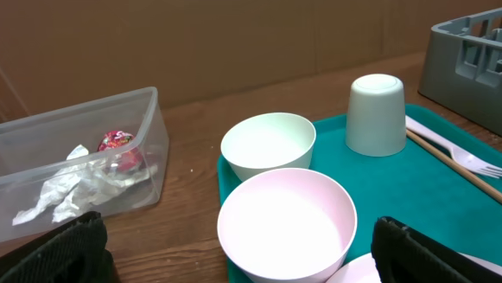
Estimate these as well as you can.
Operator: Distance from the end of the fingers to the bowl located at (286, 227), please. Answer in a sentence.
Robot: It's 20.1 centimetres.
Operator: Please find the distance between the teal tray located at (401, 186) and the gripper's fingertips. Tell me briefly.
Robot: Close to 27.3 centimetres.
